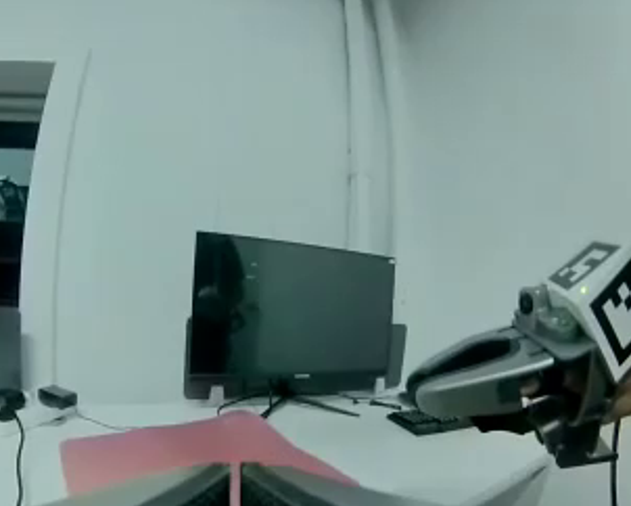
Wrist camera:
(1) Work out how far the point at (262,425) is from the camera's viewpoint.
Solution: About 654 mm.
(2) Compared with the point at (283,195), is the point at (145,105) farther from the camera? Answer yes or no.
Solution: No.
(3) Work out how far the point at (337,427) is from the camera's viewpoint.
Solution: About 732 mm.
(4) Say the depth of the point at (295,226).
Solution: About 1143 mm.
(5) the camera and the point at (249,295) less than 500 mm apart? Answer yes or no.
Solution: No.
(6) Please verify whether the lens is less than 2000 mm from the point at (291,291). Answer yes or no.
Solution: Yes.
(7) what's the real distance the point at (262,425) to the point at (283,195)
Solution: About 771 mm.
